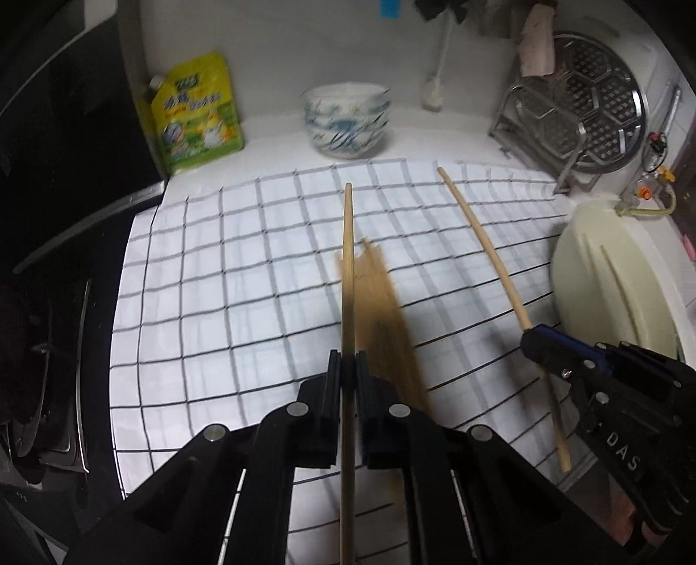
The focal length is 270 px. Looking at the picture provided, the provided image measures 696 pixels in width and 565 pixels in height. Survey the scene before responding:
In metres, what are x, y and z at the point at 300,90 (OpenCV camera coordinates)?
(-0.075, -0.322, 0.332)

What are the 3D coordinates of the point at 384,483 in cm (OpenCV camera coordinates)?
(2.8, 14.3, 15.9)

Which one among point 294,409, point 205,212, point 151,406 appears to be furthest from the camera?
point 205,212

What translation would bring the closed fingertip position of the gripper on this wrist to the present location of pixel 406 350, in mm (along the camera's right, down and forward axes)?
(49, 15, 83)

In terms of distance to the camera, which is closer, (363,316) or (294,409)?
(294,409)

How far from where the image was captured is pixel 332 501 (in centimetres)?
15.0

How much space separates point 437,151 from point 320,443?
1.538 feet

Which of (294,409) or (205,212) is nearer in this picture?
(294,409)

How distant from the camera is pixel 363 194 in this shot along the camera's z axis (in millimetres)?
305

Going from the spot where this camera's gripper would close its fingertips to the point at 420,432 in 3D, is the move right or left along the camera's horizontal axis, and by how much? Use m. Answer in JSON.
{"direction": "right", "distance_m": 0.022}

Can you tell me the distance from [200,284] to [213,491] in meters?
0.222

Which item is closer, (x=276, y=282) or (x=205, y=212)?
(x=276, y=282)

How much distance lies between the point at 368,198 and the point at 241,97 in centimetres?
26.9

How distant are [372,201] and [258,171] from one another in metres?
0.168

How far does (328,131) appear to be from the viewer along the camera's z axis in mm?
294

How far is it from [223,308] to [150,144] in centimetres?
27.2

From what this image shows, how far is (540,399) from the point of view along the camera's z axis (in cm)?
19.6

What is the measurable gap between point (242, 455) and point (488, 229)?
347 millimetres

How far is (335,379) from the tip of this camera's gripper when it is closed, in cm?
3.1

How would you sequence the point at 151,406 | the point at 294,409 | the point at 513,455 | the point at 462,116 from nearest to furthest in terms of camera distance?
the point at 513,455
the point at 294,409
the point at 151,406
the point at 462,116

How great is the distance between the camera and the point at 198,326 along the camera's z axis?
210mm

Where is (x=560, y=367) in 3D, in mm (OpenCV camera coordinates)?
(110, 39, 101)

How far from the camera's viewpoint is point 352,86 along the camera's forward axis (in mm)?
310

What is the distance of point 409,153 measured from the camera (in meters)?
0.382

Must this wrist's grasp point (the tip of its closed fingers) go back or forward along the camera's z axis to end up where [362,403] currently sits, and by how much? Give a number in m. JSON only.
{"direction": "back", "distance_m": 0.045}

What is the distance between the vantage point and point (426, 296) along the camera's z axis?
0.244m

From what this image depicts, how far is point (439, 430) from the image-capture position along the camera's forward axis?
0.224 feet
